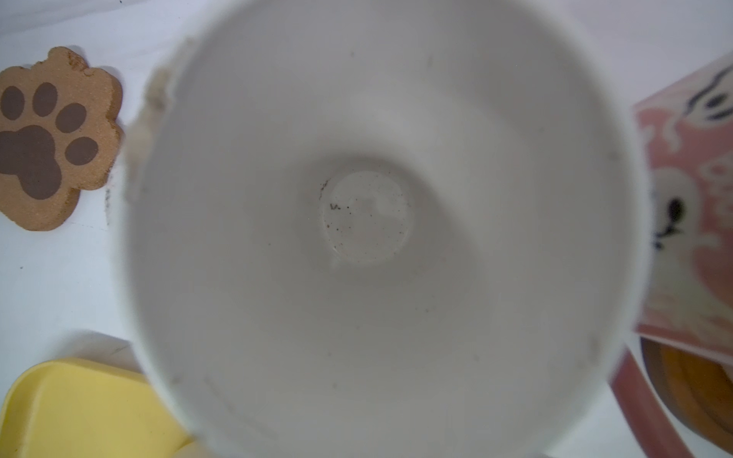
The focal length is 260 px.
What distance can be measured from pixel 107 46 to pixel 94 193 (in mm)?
108

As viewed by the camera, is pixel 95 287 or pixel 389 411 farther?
pixel 95 287

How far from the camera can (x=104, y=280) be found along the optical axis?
17.6 cm

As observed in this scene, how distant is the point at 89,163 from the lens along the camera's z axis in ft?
0.570

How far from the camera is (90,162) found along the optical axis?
174 millimetres

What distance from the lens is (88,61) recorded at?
18.3cm

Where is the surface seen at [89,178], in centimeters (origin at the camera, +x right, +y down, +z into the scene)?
(-19.8, -3.4, 17.4)

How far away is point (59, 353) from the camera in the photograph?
0.174 m

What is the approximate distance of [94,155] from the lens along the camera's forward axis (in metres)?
0.174

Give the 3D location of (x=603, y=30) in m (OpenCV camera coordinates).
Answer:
(0.160, -0.126, 0.174)

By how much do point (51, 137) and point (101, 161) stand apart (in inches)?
1.78

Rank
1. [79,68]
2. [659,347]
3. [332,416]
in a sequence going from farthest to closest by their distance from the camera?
[79,68], [659,347], [332,416]

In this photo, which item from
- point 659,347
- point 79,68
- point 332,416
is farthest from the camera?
point 79,68

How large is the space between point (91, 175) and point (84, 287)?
0.245 feet

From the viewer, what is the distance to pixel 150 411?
168mm

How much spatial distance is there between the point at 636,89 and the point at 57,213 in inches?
15.91

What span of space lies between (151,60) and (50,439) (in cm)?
25.5

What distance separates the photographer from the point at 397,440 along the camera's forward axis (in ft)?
0.195

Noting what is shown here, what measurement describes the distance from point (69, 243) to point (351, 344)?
9.06 inches

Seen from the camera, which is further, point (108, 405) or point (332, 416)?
point (108, 405)

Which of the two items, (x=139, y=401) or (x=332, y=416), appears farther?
(x=139, y=401)

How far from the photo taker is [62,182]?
174 millimetres

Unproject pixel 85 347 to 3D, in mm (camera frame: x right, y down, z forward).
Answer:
(-194, 77, 174)
